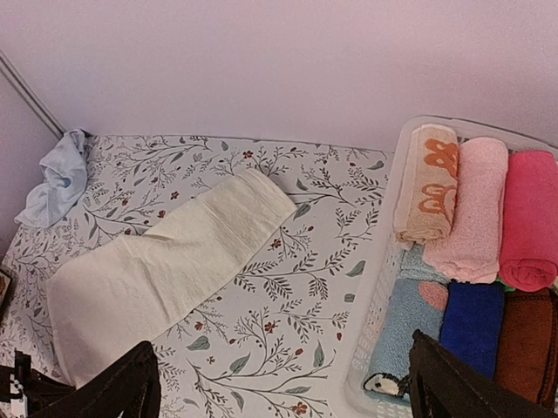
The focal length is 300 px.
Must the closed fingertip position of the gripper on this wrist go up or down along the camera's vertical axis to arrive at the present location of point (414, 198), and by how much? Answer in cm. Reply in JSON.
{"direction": "up", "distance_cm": 6.0}

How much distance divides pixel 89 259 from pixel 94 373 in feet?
0.681

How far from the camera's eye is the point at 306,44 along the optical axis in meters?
0.329

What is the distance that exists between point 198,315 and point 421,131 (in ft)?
1.184

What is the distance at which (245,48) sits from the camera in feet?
1.176

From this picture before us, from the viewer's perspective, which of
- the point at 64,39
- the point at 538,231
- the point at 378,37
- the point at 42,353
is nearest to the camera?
the point at 538,231

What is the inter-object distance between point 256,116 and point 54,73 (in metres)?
0.509

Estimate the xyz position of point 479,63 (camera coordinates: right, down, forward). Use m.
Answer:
(0.228, -0.165, 0.261)

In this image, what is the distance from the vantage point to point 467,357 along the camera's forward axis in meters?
0.220

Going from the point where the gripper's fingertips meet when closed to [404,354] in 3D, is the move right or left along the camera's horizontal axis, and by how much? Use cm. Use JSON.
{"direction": "right", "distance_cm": 10.9}

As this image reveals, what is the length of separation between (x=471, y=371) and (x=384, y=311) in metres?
0.219

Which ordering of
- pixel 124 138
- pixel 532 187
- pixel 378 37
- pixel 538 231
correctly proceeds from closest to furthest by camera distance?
1. pixel 538 231
2. pixel 532 187
3. pixel 378 37
4. pixel 124 138

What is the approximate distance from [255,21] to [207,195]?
9.93 inches

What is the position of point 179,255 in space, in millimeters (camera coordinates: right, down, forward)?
(-149, 72, 414)

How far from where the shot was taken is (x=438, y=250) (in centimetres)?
25.0

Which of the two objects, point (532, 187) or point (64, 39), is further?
point (64, 39)

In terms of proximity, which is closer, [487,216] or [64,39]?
[487,216]

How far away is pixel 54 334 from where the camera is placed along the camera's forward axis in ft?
1.282

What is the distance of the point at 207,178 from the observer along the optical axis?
0.495 m

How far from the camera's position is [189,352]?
1.121 ft

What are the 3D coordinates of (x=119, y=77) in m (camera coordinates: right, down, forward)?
(-0.307, -0.245, 0.471)

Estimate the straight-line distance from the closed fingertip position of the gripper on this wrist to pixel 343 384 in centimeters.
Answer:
14.8

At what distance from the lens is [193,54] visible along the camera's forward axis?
0.388 metres

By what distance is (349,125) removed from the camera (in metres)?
0.427

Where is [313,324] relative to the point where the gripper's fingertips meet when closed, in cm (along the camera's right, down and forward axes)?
(3.7, 8.7, 23.8)

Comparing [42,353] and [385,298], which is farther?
[42,353]

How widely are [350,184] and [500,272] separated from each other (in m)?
0.247
